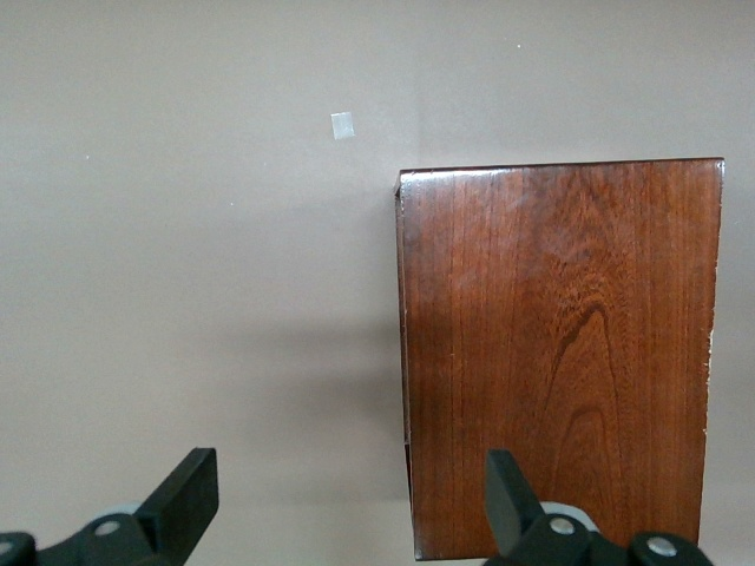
Is the fingertip distance to the box at (560,354) shorter than 180 millimetres? No
